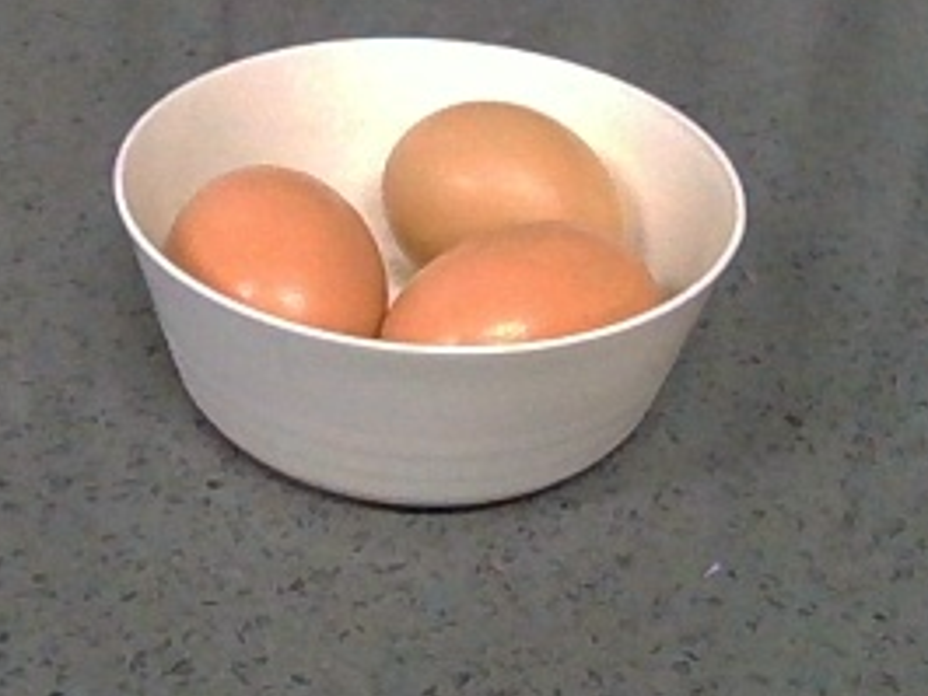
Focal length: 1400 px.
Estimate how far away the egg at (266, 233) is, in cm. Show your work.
Actual size ≈ 4.1 cm
Edge pixels: (192, 200), (386, 289)
Size in pixels = sqrt((386 - 192)^2 + (289 - 200)^2) = 213 px
Depth = focal length * actual size / size in pixels = 1400 * 4.1 / 213 = 26.9 cm
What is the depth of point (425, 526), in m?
0.249
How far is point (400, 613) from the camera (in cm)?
23.1
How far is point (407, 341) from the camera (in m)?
0.240
